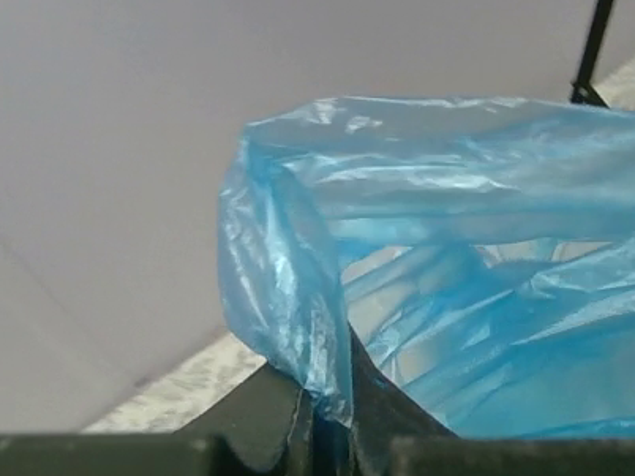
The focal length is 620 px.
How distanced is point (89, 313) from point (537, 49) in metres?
0.56

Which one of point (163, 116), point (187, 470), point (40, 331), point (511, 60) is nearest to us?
point (187, 470)

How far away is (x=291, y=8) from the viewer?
1.799ft

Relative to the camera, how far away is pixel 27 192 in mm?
515

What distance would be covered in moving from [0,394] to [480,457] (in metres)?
0.65

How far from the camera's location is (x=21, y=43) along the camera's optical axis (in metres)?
0.47

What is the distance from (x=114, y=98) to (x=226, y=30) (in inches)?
4.32

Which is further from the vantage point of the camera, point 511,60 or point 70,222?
point 511,60

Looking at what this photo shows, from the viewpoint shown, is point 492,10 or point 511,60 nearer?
point 492,10

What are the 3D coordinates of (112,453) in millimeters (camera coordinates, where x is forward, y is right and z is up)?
(33, -11, -12)

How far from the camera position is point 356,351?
115mm

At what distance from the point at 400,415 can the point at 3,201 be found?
50.5cm

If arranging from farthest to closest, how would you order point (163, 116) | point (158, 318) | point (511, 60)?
point (511, 60)
point (158, 318)
point (163, 116)

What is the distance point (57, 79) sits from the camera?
48.8cm

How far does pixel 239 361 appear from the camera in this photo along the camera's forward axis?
2.057ft

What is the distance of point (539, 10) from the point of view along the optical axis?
67.6cm

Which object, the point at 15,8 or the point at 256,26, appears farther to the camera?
the point at 256,26

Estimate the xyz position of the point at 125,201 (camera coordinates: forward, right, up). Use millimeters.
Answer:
(558, -171, 32)

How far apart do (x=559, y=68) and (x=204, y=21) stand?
43.4 cm

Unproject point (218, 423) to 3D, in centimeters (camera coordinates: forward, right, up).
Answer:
(8.2, -1.3, -2.5)

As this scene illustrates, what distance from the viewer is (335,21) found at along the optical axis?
0.57m

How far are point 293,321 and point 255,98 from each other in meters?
0.49

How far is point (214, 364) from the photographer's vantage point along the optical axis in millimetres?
635
